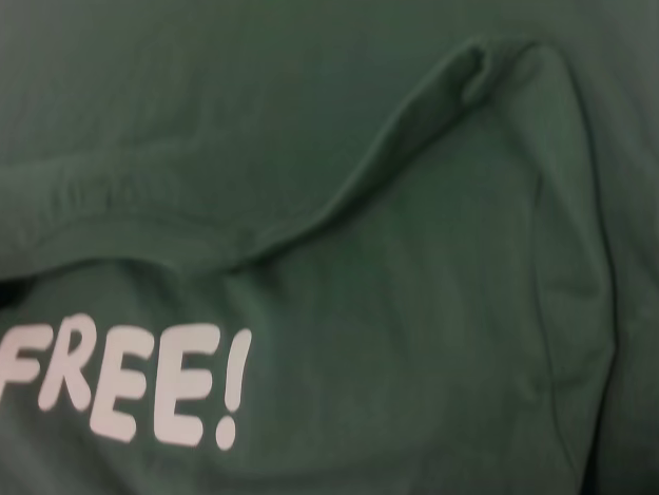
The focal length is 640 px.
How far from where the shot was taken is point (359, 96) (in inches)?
11.42

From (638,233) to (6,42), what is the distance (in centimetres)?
43.6

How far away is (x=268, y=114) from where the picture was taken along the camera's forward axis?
1.033 feet

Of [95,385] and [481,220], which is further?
[95,385]

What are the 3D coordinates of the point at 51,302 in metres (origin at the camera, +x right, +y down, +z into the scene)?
(-0.154, 0.030, 0.359)

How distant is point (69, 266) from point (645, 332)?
0.952ft

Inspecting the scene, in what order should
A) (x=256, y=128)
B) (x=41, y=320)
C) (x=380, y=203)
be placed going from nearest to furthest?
(x=380, y=203) → (x=256, y=128) → (x=41, y=320)

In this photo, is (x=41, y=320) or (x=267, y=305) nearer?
(x=267, y=305)

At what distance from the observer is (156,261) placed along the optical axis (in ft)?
1.070

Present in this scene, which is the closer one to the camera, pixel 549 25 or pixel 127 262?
pixel 549 25

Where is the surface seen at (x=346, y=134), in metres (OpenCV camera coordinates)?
(0.008, -0.051, 0.288)

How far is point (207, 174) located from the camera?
12.78 inches

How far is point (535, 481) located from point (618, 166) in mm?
111

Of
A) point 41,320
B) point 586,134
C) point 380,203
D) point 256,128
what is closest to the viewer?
point 586,134

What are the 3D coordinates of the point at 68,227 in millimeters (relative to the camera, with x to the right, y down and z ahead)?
(-149, -11, 369)

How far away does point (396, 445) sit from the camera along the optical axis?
0.773 feet

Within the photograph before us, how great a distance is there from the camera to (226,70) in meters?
0.339

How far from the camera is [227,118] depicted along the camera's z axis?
32.9 cm

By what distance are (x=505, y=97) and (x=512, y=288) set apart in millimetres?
78

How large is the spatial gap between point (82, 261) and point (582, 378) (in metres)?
0.264

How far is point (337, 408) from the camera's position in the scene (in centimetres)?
25.2

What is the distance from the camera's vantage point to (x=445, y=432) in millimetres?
228

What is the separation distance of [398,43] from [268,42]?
0.076 metres
